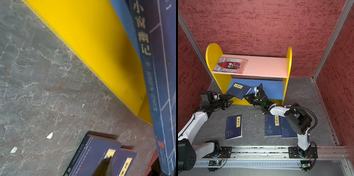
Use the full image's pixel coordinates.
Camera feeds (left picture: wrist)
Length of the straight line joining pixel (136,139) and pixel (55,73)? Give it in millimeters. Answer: Close to 396 millimeters.
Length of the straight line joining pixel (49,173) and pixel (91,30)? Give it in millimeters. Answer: Close to 213 millimeters.
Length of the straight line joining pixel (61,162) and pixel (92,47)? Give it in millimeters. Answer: Close to 183 millimeters.
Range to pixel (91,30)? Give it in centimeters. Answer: Looks like 28.7 centimeters.
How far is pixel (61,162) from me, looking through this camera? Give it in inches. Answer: Maybe 15.2 inches.
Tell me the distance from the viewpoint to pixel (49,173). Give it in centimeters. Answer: Estimated at 37.5 centimeters.
